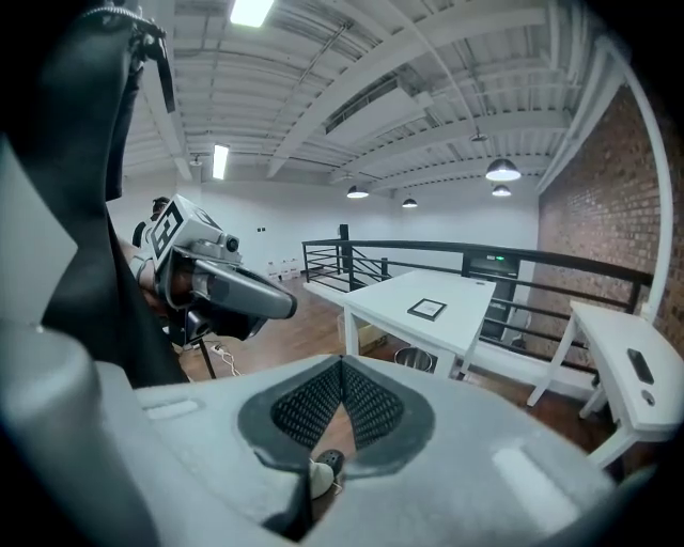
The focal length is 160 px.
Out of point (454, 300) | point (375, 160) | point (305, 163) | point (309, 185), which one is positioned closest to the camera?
point (454, 300)

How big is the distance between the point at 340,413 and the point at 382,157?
418.1 cm

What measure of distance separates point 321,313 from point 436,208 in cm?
533.9

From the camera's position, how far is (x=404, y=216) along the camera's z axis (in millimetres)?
6007

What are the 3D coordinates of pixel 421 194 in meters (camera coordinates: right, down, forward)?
(2.929, -2.961, 5.309)

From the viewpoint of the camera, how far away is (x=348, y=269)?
226.9 cm

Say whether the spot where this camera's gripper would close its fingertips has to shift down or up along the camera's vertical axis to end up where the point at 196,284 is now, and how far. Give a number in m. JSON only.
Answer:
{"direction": "up", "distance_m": 0.043}

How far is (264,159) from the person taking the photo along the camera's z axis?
3.14 metres

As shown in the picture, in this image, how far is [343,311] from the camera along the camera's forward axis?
235.6cm

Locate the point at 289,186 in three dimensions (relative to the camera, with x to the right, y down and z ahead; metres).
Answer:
(-1.494, -2.439, 4.024)

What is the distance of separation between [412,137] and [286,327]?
152.72 inches

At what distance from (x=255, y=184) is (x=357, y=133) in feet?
9.49

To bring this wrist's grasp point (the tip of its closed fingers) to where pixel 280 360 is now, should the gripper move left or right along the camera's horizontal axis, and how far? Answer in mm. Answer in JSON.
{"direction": "left", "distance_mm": 596}

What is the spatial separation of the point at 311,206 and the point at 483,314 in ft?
15.61

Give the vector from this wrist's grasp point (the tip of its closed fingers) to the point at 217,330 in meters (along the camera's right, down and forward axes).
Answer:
(-0.140, 0.013, 0.049)

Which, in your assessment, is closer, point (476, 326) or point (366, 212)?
point (476, 326)

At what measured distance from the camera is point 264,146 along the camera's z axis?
256.7cm

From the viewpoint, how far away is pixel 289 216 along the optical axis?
4173mm

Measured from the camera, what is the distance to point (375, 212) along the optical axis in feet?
19.26

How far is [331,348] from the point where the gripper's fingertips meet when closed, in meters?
1.61

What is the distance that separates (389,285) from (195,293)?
3.018 feet

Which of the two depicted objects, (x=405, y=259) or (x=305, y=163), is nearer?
(x=305, y=163)

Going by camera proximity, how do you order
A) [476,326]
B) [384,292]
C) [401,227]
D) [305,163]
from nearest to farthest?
[476,326] < [384,292] < [305,163] < [401,227]

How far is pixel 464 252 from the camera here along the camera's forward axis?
1.08 m

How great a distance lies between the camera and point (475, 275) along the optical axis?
3.457 ft

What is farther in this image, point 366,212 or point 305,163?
point 366,212

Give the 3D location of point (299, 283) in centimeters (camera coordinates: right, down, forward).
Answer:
(-105.1, 22.9, 383.4)
